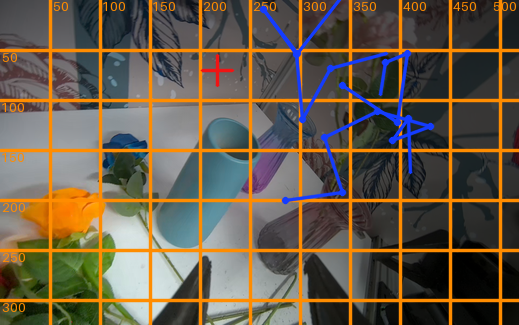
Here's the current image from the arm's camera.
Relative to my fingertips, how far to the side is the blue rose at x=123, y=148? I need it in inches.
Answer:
8.8 to the left
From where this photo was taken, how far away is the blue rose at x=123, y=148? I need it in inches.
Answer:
12.1
